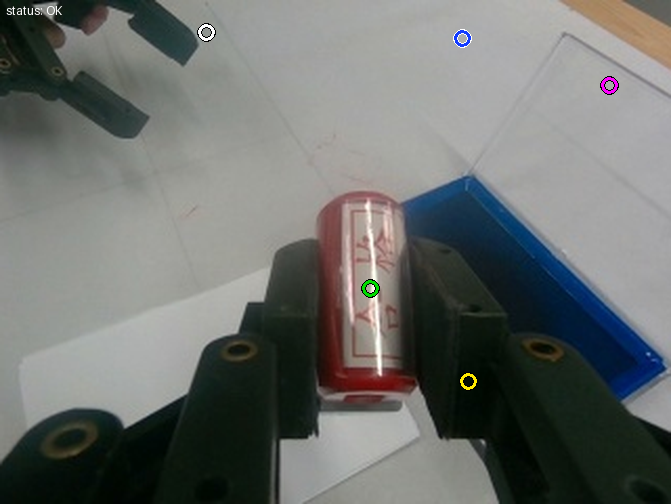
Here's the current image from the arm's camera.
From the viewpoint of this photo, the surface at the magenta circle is 20.5 cm away.
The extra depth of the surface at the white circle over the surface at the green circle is 28.2 cm.
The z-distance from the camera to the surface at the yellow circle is 7.5 cm.
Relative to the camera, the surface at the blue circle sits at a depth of 38.0 cm.
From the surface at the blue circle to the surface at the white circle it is 21.3 cm.
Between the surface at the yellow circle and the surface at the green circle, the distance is 2.6 cm.
